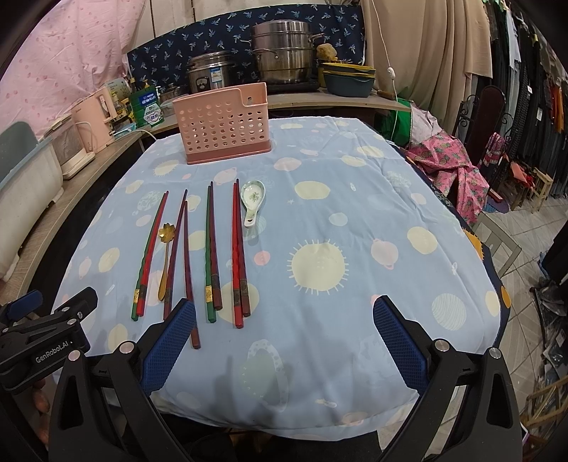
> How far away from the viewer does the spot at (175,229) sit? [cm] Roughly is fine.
I'd estimate 28 cm.
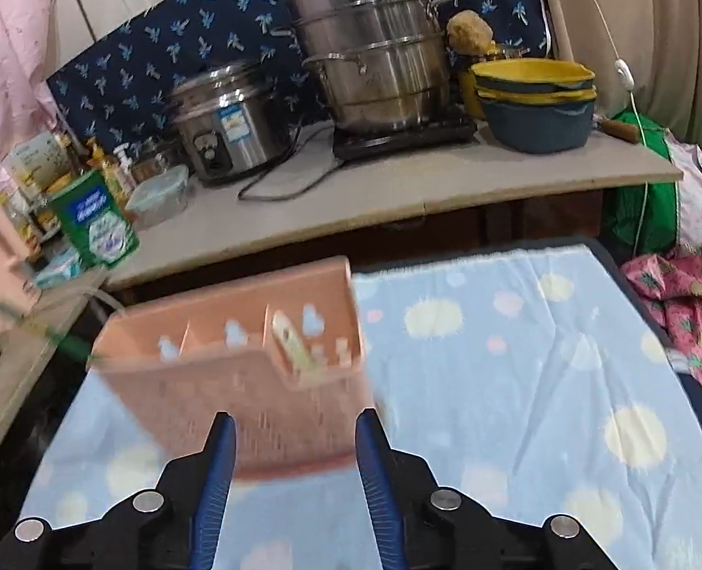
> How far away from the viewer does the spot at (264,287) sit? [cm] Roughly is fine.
I'd estimate 27 cm.
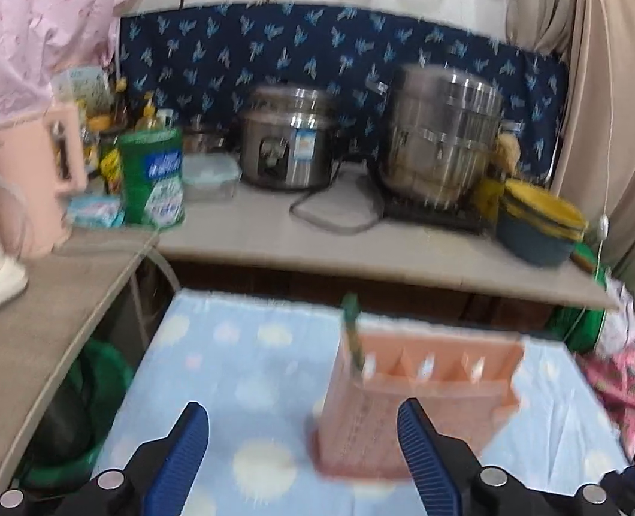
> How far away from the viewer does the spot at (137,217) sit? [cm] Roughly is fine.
I'd estimate 63 cm.
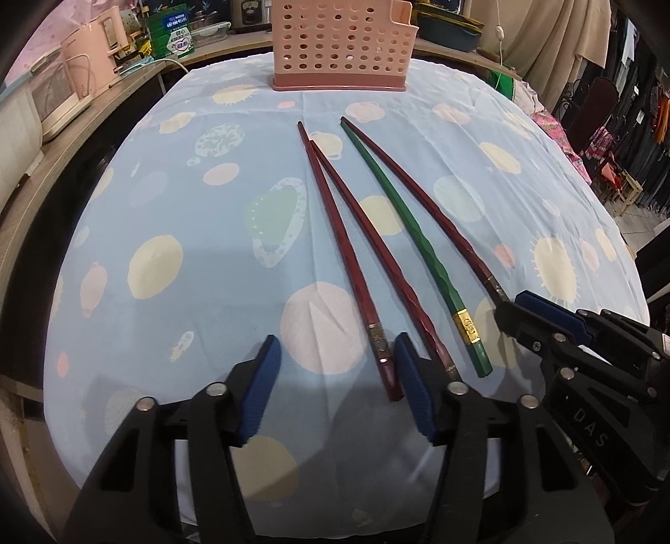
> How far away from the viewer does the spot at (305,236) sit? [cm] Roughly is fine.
I'd estimate 15 cm.
